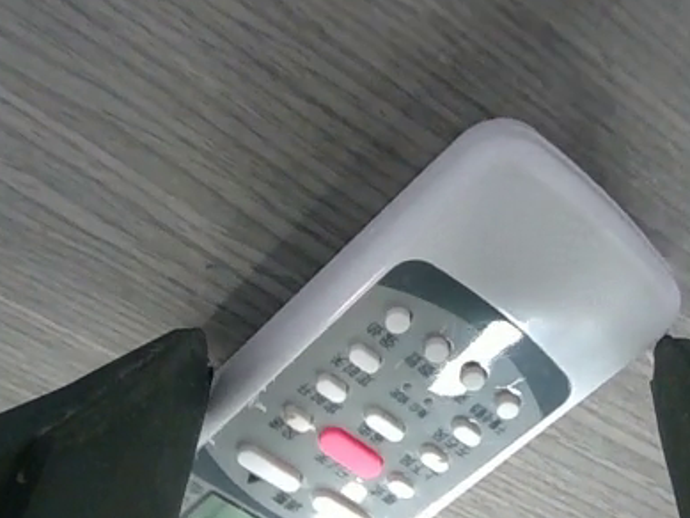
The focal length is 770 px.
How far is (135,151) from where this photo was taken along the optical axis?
14.2 centimetres

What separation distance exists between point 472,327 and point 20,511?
77mm

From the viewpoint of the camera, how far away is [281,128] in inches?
5.42

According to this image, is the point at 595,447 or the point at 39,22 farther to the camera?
the point at 595,447

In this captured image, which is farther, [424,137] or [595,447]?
[595,447]

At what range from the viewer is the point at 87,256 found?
0.500 feet

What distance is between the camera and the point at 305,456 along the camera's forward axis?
5.94 inches

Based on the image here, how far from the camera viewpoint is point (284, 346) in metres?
0.14

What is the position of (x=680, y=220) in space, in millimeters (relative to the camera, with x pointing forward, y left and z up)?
(142, -65, 7)

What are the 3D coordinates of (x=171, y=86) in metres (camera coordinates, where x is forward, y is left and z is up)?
(0.135, 0.029, 0.030)

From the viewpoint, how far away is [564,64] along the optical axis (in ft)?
0.42

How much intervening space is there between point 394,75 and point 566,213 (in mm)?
38

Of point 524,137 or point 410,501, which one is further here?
point 410,501

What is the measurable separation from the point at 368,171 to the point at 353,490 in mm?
64

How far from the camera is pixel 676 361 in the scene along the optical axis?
12.9cm

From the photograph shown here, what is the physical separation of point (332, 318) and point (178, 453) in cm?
3.6

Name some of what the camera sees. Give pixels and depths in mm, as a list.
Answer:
- remote control (428, 384): 143 mm

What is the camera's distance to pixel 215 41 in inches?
5.16
